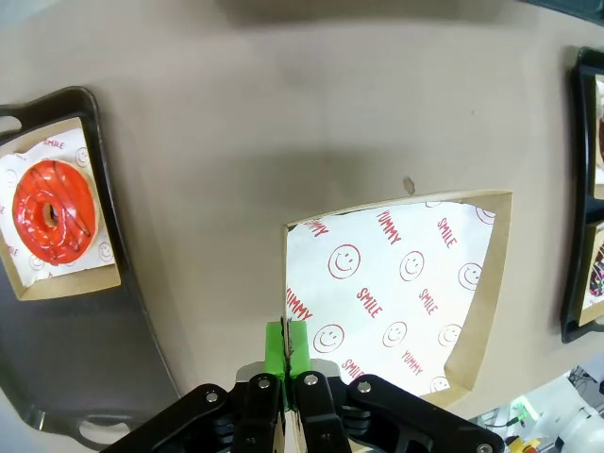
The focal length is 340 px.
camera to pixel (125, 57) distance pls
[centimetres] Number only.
24.7
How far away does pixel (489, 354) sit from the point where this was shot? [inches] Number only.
14.9
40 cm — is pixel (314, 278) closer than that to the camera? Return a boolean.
True
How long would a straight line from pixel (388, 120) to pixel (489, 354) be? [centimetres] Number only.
32.2
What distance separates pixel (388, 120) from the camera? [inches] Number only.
11.4
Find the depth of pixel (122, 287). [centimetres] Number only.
29.8
